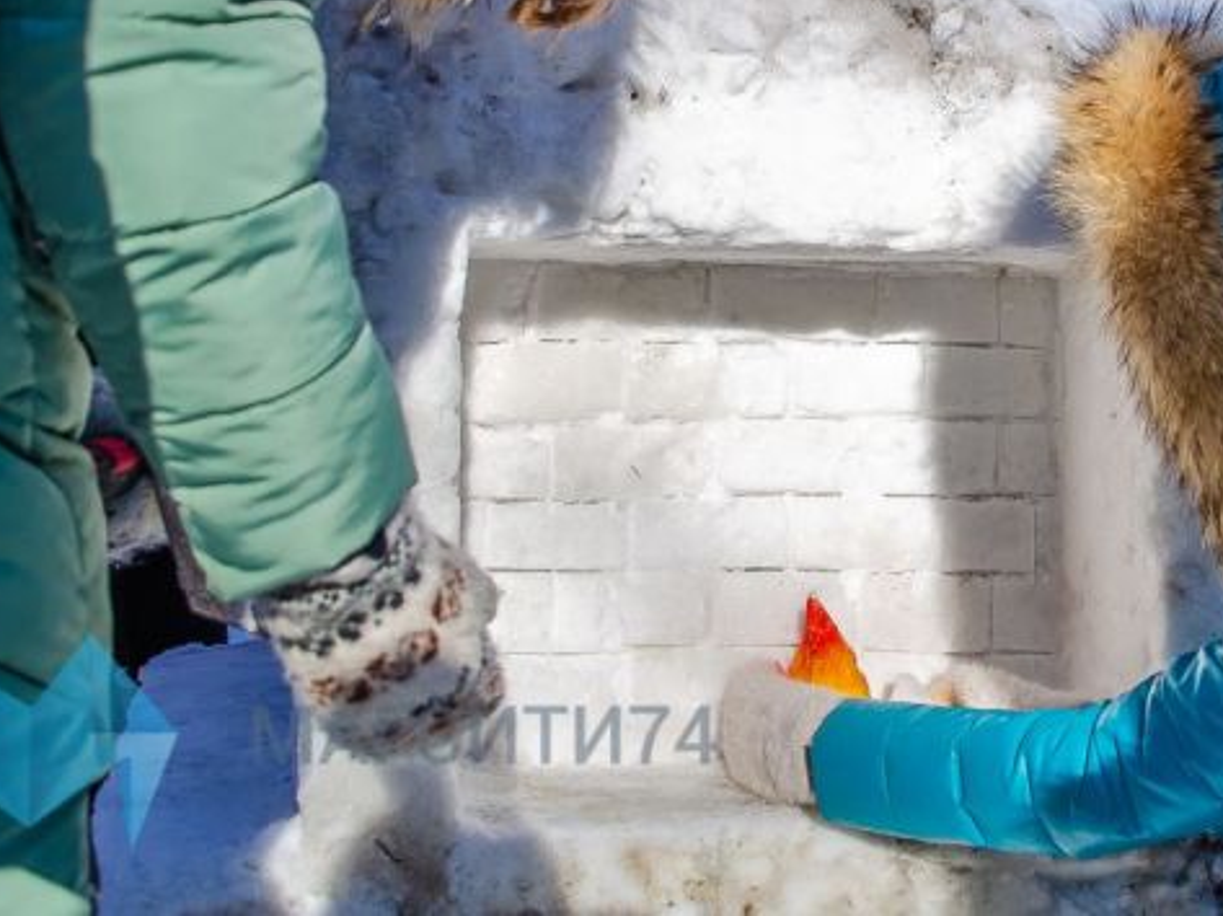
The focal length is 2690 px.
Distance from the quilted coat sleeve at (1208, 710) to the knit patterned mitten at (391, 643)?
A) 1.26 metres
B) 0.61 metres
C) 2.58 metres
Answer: B
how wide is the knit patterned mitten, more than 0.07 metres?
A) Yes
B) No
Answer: A
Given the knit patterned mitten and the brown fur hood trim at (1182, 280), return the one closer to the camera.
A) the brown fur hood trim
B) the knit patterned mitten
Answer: B
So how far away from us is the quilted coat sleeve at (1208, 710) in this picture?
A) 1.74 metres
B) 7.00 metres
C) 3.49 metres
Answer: A
